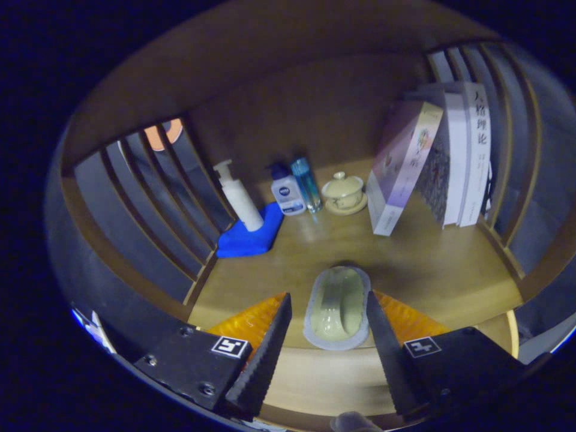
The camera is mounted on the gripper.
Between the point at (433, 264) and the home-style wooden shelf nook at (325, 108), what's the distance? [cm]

35.0 cm

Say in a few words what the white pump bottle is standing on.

A folded blue cloth-like item

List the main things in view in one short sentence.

A wooden shelf holds a white pump bottle, a blue cloth-like item, two small bottles, a lidded cup, some books and a pale green dish, with gripper jaws in front.

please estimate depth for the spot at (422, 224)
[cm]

25.7 cm

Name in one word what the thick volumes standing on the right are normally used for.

Reading

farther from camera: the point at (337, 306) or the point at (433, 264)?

the point at (433, 264)

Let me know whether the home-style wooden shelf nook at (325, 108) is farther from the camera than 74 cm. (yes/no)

no

